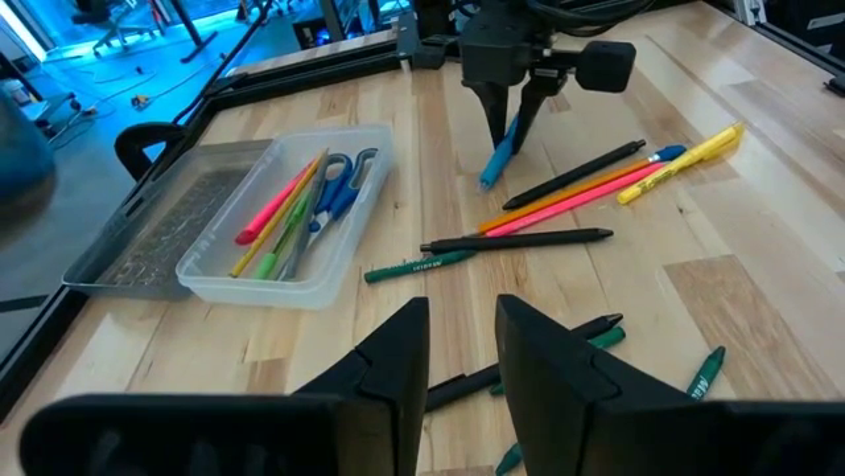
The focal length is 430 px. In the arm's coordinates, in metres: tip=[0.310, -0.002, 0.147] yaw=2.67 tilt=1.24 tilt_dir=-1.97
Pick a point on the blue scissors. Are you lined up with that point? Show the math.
Blue scissors: pixel (337, 185)
Where the gripper would land, going straight down: below the picture
Error right in the picture ≈ -0.123 m
Error up in the picture ≈ 0.282 m
Picture right, in the arm's axes = (cos(yaw), sin(yaw)) = (cos(2.67), sin(2.67)) = (-0.891, 0.454)
Picture up, in the arm's axes = (-sin(yaw), cos(yaw)) = (-0.454, -0.891)
Move = error right * picture right + error up * picture up = -0.123 * (-0.891, 0.454) + 0.282 * (-0.454, -0.891) = (-0.018, -0.307) m
New position = tip + move = (0.310, -0.002) + (-0.018, -0.307) = (0.292, -0.309) m
Length of the move = sqrt((-0.018)^2 + (-0.307)^2) = 0.308 m
Lined up (within 0.02 m)? 0.308 >= 0.02, so no
